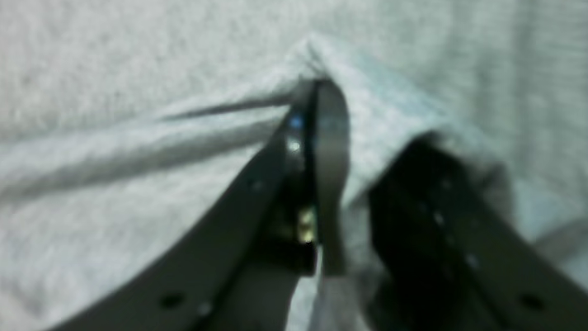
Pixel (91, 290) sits 188 millimeters from the camera.
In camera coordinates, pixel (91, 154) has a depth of 196 millimeters.
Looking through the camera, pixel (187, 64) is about 208 millimeters away.
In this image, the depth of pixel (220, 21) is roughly 207 millimeters.
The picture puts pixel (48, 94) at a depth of 227 millimeters.
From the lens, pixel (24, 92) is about 231 millimeters away.
